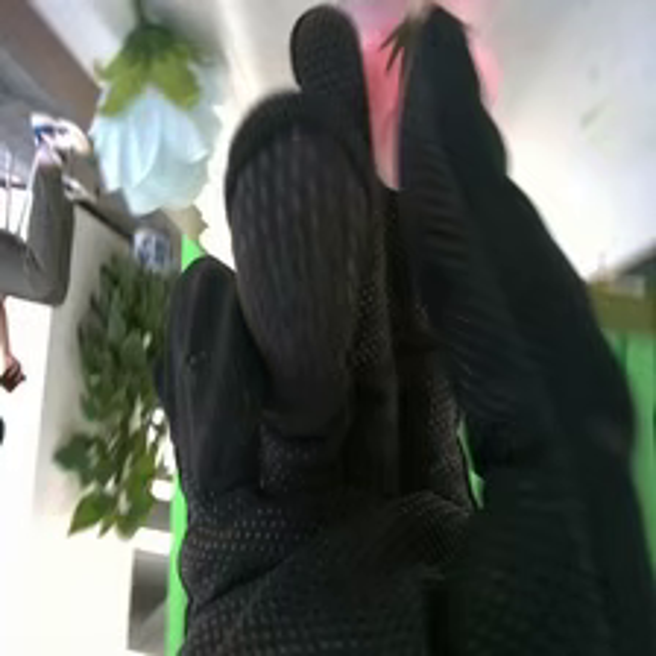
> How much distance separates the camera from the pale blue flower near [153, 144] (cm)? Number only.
10.6
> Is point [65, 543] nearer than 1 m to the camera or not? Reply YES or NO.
NO
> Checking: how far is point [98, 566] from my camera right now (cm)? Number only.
265.9
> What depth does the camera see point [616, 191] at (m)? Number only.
0.167
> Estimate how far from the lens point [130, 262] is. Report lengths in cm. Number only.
271.9
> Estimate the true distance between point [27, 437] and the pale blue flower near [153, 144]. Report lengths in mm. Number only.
2992
